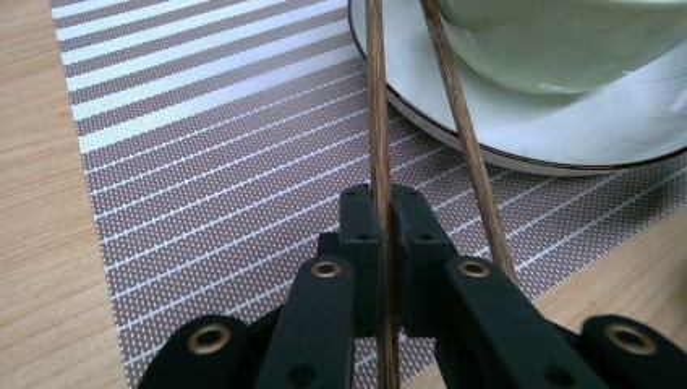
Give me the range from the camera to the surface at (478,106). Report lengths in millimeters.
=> 174 millimeters.
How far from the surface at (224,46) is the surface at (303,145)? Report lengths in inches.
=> 3.4 inches.
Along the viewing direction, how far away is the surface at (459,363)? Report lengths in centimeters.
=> 6.6 centimeters.
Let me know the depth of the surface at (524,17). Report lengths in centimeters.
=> 12.4 centimeters.
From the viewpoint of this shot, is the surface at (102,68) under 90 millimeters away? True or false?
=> False.
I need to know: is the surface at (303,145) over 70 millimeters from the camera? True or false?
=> True.
